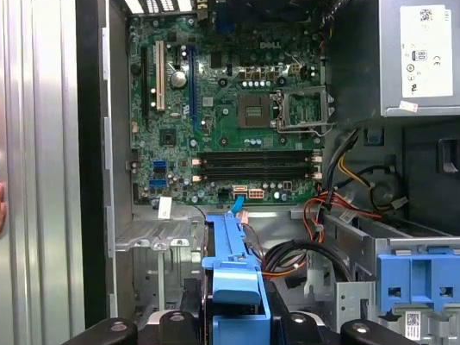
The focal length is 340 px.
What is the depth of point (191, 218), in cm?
43.8
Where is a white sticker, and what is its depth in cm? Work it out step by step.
Position in the image: (426, 25)
Endpoints: (425, 6), (427, 97)
Span in pixels = √((427 - 425)² + (97 - 6)²) = 91 px
Physical span ≈ 7.7 cm
Distance = focal length · physical span / span in pixels = 340 · 7.7 / 91 = 28.8 cm
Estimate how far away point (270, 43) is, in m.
0.430
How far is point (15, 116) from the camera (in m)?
0.459
